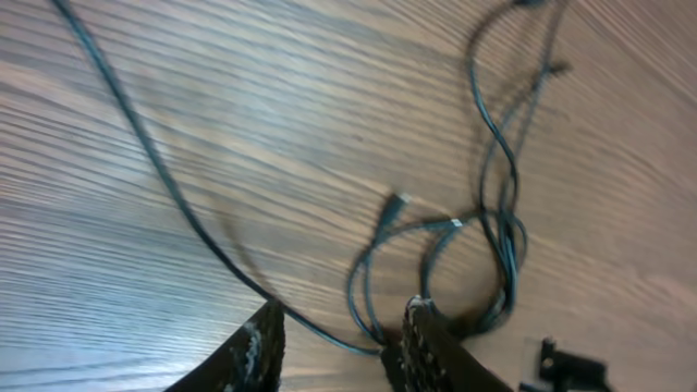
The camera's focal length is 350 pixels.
Of the spot at (679,234) and the spot at (142,377), the more remote from the camera is the spot at (679,234).
The spot at (401,149) appears at a camera distance of two hundred eighty millimetres.
From the lens, the spot at (101,316) is about two hundred twenty-six millimetres away.
Measured from the camera, the spot at (386,182) is two hundred eighty-one millimetres away.
The spot at (355,87) has a depth from the camera of two hundred fifty-six millimetres.
distance from the spot at (399,19) to the spot at (355,87) is roughly sixty millimetres
